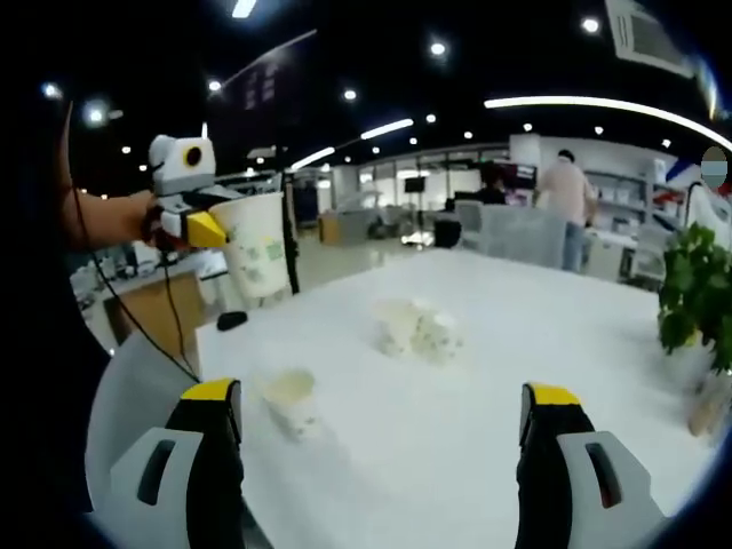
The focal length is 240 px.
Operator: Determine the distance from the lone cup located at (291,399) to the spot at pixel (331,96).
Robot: 4.20 metres.
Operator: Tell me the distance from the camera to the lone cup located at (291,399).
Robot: 0.22 metres.
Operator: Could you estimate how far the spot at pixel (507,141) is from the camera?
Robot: 4.17 metres.
